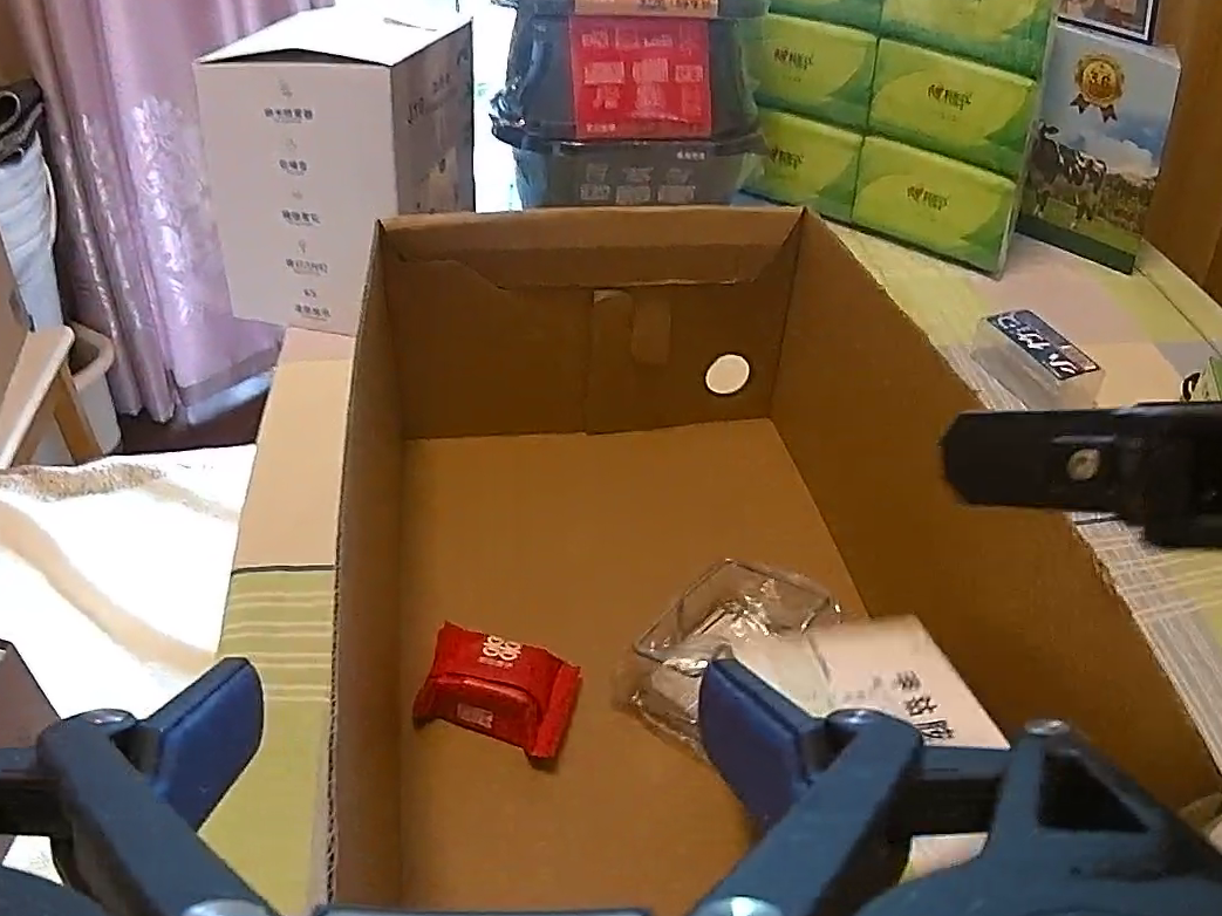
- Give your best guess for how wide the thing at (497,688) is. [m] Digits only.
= 0.038
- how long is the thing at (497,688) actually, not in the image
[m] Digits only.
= 0.057
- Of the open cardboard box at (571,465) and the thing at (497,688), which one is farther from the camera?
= open cardboard box
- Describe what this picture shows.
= A robot gripper with blue pads is over a cardboard box holding a red packet, clear plastic packaging and a small pale box, with cartons, stacked containers and green packs behind it.
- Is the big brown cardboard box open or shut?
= It is open at the top.
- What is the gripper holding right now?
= Nothing, its jaws are empty
